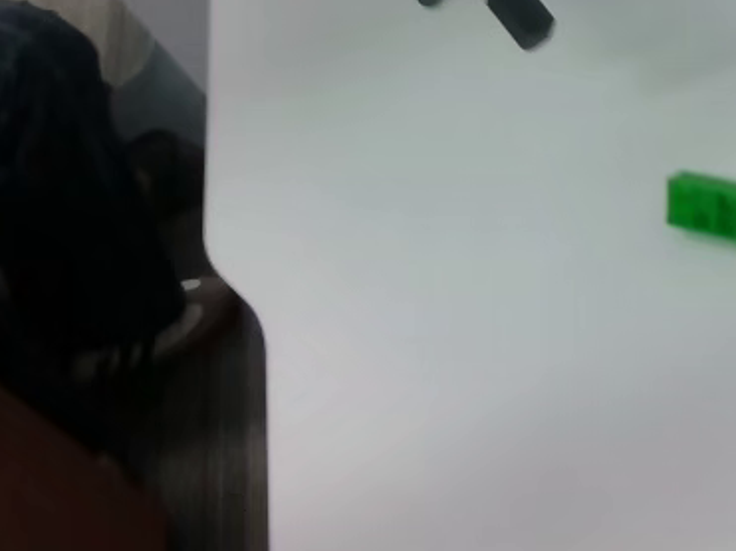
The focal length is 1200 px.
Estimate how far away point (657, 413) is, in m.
0.336
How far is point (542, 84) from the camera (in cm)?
43.4
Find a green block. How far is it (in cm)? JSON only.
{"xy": [705, 205], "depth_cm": 36.2}
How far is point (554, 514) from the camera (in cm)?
32.7
